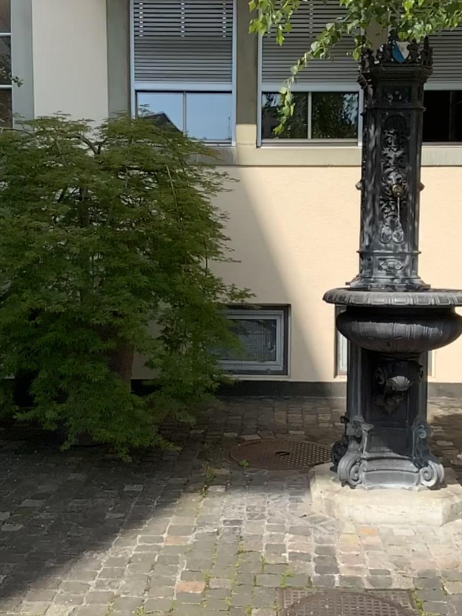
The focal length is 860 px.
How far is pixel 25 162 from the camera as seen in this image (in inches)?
173

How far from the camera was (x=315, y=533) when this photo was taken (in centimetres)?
362

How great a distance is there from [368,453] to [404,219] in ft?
3.60

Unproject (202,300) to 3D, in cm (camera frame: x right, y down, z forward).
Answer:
(-15, -4, 467)

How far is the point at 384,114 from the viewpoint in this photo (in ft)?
12.7

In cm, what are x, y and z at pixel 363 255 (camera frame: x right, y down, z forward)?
(61, -24, 394)

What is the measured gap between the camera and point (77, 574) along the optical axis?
10.5 ft

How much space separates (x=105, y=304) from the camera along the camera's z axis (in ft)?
14.3

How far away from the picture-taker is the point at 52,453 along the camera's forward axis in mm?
4863

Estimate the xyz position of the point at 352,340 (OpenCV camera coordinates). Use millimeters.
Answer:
(505, 136, 3578)

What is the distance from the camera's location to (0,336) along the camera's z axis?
436cm

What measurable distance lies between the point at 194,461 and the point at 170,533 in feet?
3.58

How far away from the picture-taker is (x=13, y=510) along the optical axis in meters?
3.91

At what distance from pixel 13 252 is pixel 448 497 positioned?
239cm

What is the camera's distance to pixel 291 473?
4.50 meters
